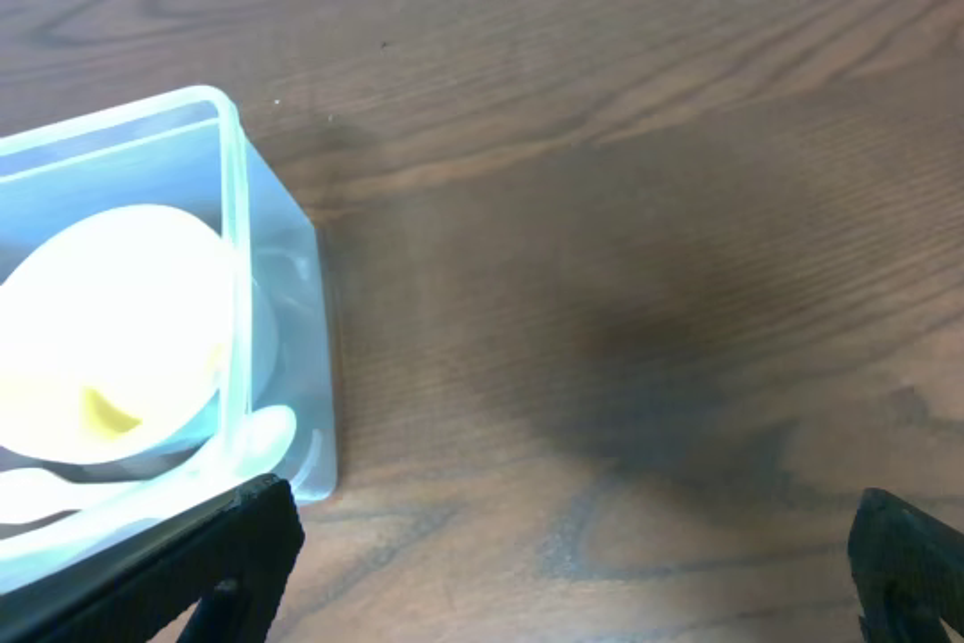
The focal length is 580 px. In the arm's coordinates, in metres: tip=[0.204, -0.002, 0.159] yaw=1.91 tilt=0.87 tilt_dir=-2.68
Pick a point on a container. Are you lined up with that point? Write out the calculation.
Container: at (161, 150)
Going straight down, the gripper lands at: (623, 566)
Offset right in the image ~ -0.202 m
Offset up in the image ~ 0.171 m
Image right, in the arm's axes = (cos(yaw), sin(yaw)) = (cos(1.91), sin(1.91)) = (-0.333, 0.943)
Image up, in the arm's axes = (-sin(yaw), cos(yaw)) = (-0.943, -0.333)
Move = offset right * image right + offset up * image up = -0.202 * (-0.333, 0.943) + 0.171 * (-0.943, -0.333) = (-0.094, -0.247) m
New position = tip + move = (0.204, -0.002) + (-0.094, -0.247) = (0.110, -0.249) m
Length of the move = sqrt((-0.094)**2 + (-0.247)**2) = 0.264 m
Lined up (within 0.02 m)? 0.264 >= 0.02, so no
